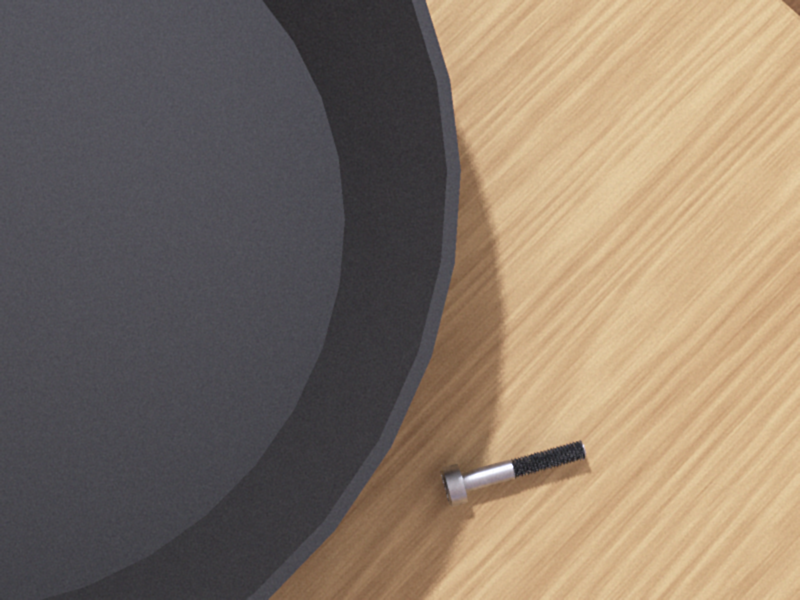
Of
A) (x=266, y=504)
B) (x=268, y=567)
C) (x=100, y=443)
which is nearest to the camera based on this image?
(x=268, y=567)

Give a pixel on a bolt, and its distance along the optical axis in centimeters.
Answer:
[506, 470], 33.7 centimeters

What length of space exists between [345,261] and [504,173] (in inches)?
1.83

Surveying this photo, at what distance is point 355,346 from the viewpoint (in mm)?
331

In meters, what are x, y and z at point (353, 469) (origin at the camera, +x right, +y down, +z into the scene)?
(-0.010, 0.036, 0.301)

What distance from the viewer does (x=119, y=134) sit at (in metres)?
0.357

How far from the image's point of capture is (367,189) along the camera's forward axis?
0.343 metres

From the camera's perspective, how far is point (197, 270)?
350mm

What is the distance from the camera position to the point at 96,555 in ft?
1.104

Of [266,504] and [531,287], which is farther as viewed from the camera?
[531,287]

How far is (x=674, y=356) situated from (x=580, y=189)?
0.048 m

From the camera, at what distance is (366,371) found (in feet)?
1.051

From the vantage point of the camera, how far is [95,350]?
346 millimetres

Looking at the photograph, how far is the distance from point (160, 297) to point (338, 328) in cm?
4.5

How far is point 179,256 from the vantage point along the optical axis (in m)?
0.351

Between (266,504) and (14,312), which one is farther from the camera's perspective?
(14,312)

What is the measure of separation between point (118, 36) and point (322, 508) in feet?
0.451

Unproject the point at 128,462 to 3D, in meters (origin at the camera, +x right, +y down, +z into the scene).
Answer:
(-0.065, 0.039, 0.341)
